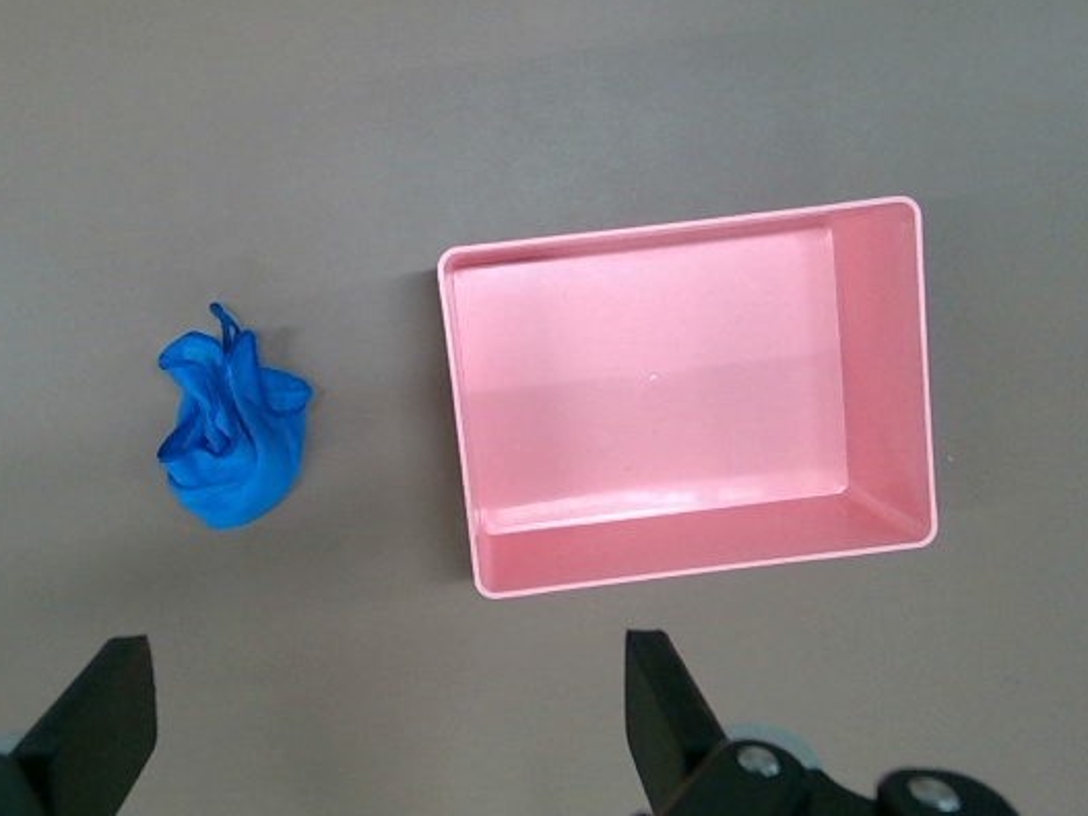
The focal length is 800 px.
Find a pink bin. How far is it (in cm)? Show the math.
Location: (692, 395)
Edges: (460, 424), (925, 371)
Apparent size = √((925 − 460)² + (424 − 371)²) = 468 px
Real size ≈ 33.2 cm
Distance = focal length × real size / apparent size = 800 × 33.2 / 468 = 56.8 cm
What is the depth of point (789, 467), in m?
0.632
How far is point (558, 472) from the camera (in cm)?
63.2
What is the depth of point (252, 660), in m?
0.650
